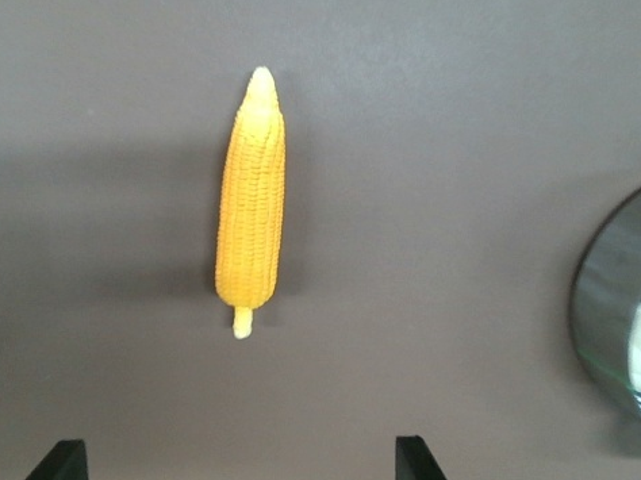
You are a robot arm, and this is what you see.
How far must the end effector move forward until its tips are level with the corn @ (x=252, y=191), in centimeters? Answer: 22.7
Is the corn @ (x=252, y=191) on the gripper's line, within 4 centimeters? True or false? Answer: false
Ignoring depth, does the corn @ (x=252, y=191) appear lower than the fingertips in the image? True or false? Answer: false
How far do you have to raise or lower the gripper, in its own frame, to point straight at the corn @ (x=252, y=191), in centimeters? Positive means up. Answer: 7.9
